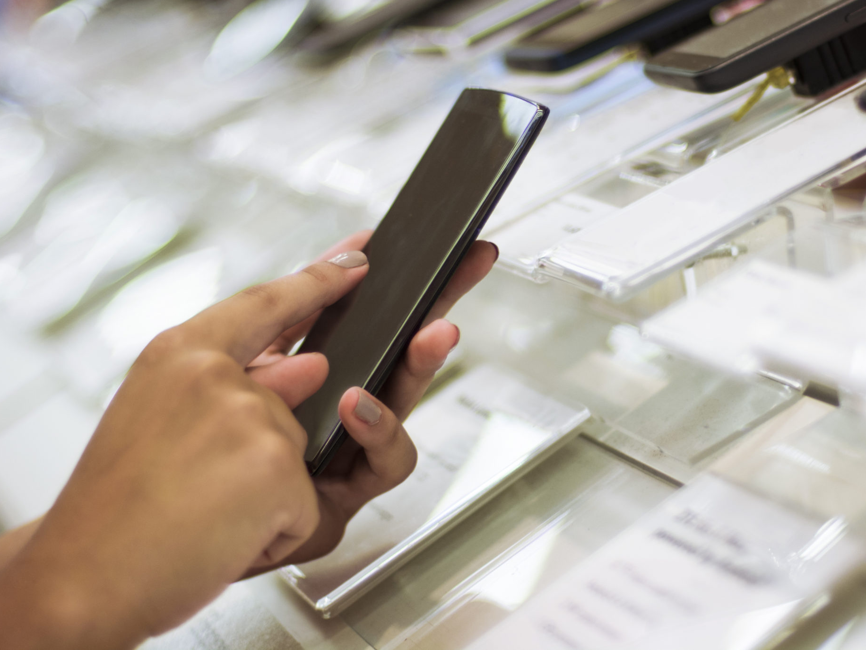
The distance of the spot at (627,462) from the phone on display stand seen at (416,252) is about 116 mm.
The distance of the spot at (844,334) from the spot at (468,519) is about 196 mm.
The distance between the camera and the phone on display stand seen at (416,252) comes out to 488 mm.
From the camera, the spot at (593,457) is more distant than the spot at (844,334) by 150 mm.
From where the picture was taken, the spot at (468,519) is about 502 mm away.
